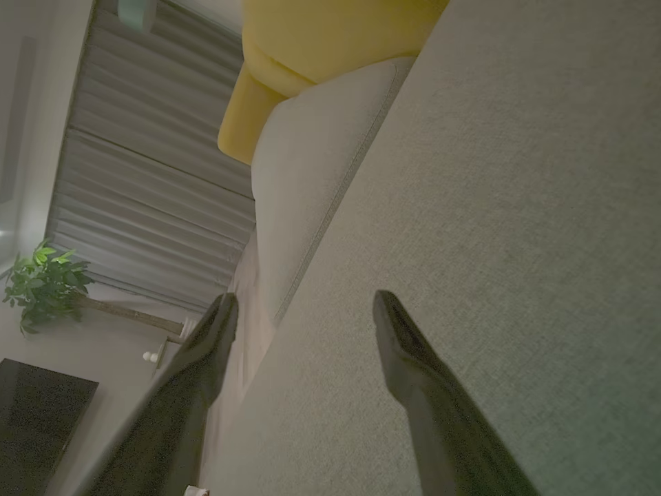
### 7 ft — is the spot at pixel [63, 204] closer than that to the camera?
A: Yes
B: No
B

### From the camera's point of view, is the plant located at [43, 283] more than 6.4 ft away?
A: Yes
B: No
A

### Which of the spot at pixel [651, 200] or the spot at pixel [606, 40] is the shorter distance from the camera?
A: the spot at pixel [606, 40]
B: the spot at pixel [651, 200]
B

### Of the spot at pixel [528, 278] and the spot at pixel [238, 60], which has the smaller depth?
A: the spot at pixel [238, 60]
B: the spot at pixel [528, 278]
B

